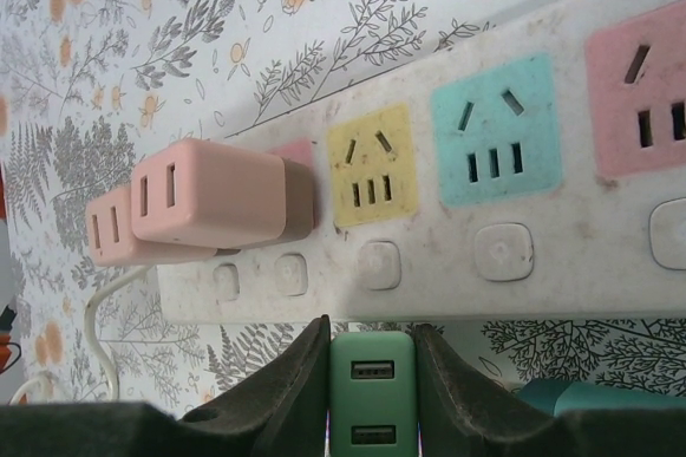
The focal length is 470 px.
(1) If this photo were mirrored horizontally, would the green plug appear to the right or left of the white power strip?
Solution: right
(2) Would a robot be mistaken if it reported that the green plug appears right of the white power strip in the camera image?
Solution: yes
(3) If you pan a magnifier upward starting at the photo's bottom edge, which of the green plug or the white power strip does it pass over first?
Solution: the green plug
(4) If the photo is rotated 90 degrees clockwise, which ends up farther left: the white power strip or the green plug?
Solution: the green plug
